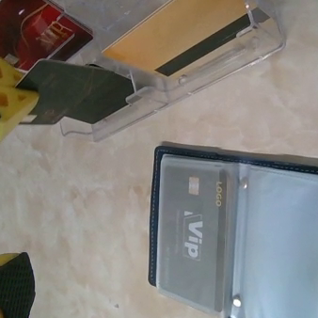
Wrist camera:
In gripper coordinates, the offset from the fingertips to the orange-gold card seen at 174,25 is 1 in left, 1 in up and 6 in forward.
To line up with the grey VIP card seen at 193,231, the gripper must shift left.
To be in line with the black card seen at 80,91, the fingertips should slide 4 in left.
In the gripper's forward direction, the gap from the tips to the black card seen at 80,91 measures 7 in.
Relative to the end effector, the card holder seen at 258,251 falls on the right.
